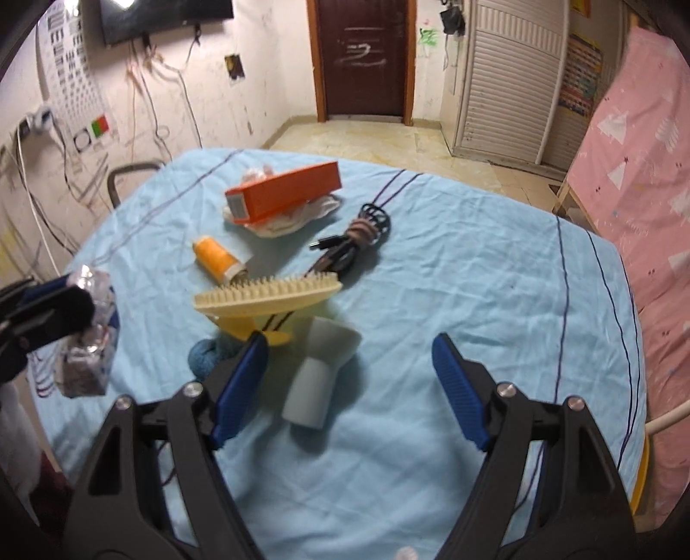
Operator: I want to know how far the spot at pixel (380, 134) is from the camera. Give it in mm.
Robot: ~2061 mm
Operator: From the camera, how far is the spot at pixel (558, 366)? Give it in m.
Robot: ~0.117 m
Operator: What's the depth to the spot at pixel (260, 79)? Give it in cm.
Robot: ~160.7 cm
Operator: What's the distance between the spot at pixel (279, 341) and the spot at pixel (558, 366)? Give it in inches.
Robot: ~6.6 in
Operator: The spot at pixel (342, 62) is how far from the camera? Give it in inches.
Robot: ~73.2 in
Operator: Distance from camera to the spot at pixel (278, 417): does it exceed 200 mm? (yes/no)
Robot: no
